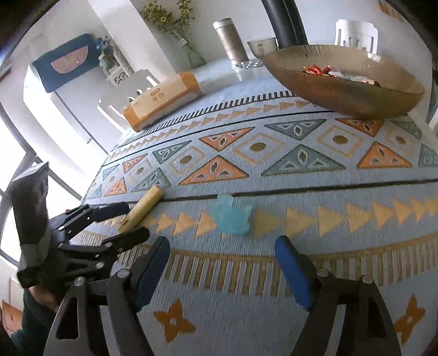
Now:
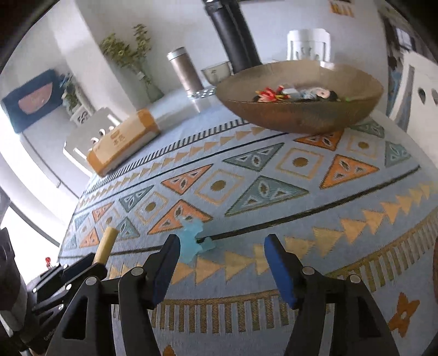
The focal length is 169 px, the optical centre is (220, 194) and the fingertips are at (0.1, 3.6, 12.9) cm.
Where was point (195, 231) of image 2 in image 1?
[229, 187]
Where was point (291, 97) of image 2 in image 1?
[337, 80]
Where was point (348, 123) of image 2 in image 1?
[389, 116]
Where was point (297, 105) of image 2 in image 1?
[344, 82]
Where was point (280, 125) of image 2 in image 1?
[325, 101]
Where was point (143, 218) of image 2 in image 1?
[176, 170]
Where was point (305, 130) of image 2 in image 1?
[348, 111]
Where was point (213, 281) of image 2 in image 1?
[239, 237]
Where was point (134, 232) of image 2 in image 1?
[164, 182]
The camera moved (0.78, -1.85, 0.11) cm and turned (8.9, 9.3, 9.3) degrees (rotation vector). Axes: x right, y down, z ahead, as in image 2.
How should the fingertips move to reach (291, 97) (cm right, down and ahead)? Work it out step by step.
Match in image 1: (337, 80)
Lens distortion: too large to triangulate
Estimated depth ~ 23.8 cm
Right of the camera ~ 12.2 cm
Down from the camera ~ -16.7 cm
Offset = (right, down, depth) - fingertips = (12.2, -16.7, 23.8) - (0.1, 3.6, 12.9) = (12.1, -20.3, 10.9) cm
If I closed now, would that point be between the fingertips? no
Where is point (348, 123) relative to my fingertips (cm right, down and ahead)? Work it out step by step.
Match in image 1: (389, 116)
Lens distortion: too large to triangulate
Estimated depth ~ 13.6 cm
Right of the camera ~ 14.2 cm
Down from the camera ~ -7.9 cm
Offset = (right, down, depth) - fingertips = (14.2, -7.9, 13.6) - (0.1, 3.6, 12.9) = (14.1, -11.5, 0.7) cm
If I closed now, would that point be between the fingertips? no
